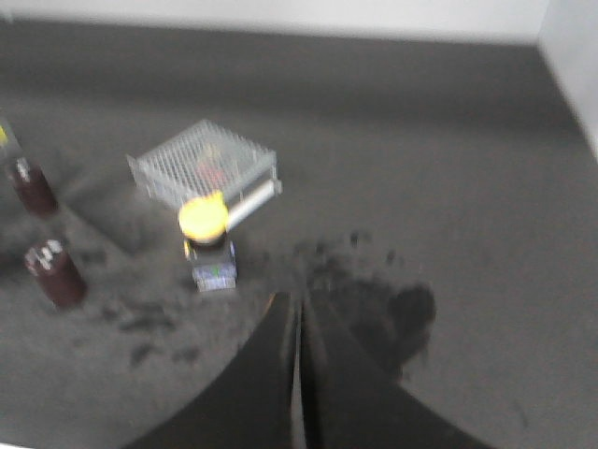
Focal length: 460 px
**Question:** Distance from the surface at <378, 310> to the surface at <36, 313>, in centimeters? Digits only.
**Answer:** 28.7

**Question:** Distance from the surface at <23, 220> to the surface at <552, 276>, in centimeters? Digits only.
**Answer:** 51.0

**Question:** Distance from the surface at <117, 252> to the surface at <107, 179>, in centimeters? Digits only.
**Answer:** 11.8

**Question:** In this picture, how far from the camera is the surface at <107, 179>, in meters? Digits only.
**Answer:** 0.521

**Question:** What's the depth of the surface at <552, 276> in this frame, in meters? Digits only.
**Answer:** 0.416

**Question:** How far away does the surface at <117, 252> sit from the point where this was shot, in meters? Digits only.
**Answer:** 0.440

